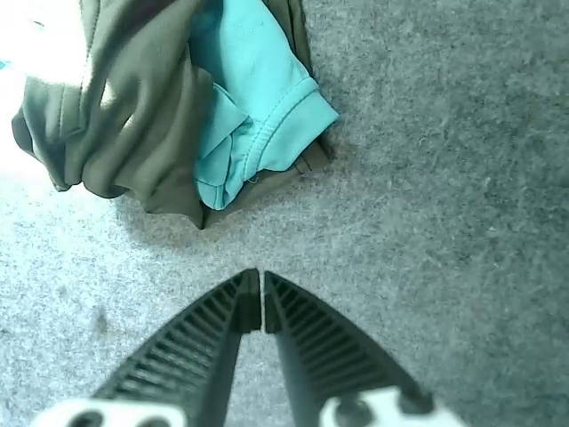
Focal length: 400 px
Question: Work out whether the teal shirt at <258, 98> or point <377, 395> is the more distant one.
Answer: teal shirt at <258, 98>

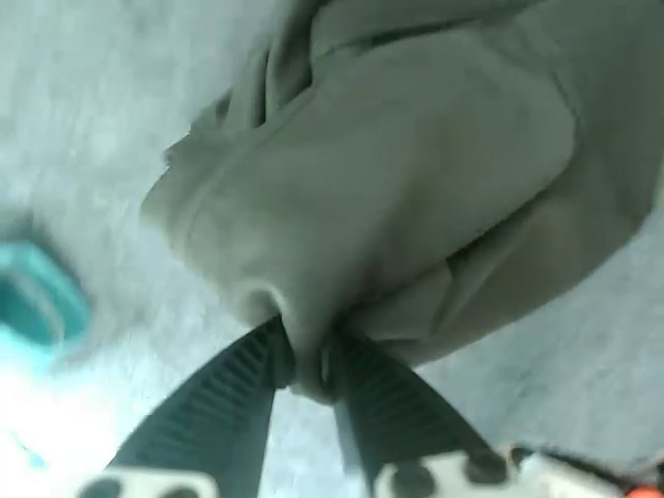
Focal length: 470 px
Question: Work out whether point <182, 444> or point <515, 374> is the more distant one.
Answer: point <515, 374>

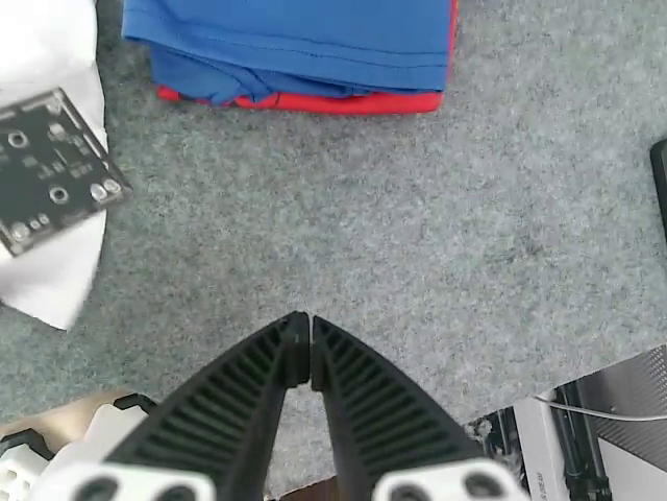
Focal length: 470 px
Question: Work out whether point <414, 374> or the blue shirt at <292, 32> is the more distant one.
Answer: point <414, 374>

